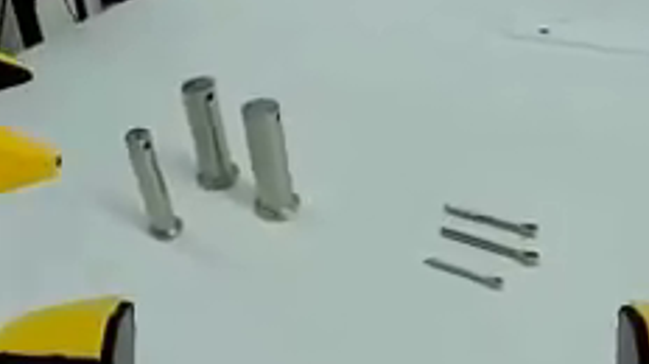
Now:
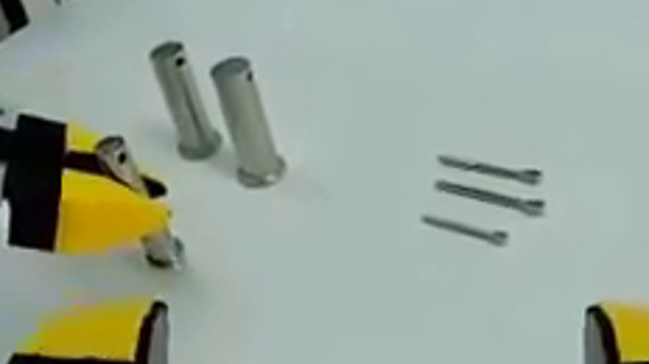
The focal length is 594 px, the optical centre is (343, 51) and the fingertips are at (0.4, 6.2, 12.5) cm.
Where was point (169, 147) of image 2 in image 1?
[189, 176]
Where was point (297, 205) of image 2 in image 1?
[309, 241]
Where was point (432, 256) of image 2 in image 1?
[433, 298]
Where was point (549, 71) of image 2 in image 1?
[550, 133]
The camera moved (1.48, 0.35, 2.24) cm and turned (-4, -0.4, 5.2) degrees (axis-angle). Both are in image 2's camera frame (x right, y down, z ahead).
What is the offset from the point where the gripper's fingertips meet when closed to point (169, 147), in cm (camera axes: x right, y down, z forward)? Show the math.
In image 1: (189, 176)
Lens distortion: small
With the camera's turn undone = (189, 176) rotated by (4, 0.4, -5.2) degrees = (205, 146)
Parallax in x = 205 - 169 = 36 px
Pixels from centre = 205 - 343 = -138 px
Depth = (focal length × move right - pixels from centre × move ahead) / parallax = (594 × 1.48 - (-138) × 2.24) / 36 = (879.12 - (-309.12)) / 36 = 1188.24 / 36 = 33.0 cm
Right of the camera ≈ -10.1 cm
Down from the camera ≈ 5.6 cm
From the fingertips = (right, down, depth) - fingertips = (-10.1, 5.6, 33.0) - (0.4, 6.2, 12.5) = (-10.5, -0.6, 20.5) cm
Between the fingers? no
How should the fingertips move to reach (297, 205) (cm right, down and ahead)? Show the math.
In image 1: (309, 241)
Lens distortion: small
With the camera's turn undone = (309, 241) rotated by (4, 0.4, -5.2) degrees = (329, 198)
Parallax in x = 329 - 297 = 32 px
Pixels from centre = 329 - 343 = -14 px
Depth = (focal length × move right - pixels from centre × move ahead) / parallax = (594 × 1.48 - (-14) × 2.24) / 32 = (879.12 - (-31.36)) / 32 = 910.48 / 32 = 28.5 cm
Right of the camera ≈ -2.2 cm
Down from the camera ≈ 7.6 cm
From the fingertips = (right, down, depth) - fingertips = (-2.2, 7.6, 28.5) - (0.4, 6.2, 12.5) = (-2.6, 1.4, 16.0) cm
Between the fingers? no
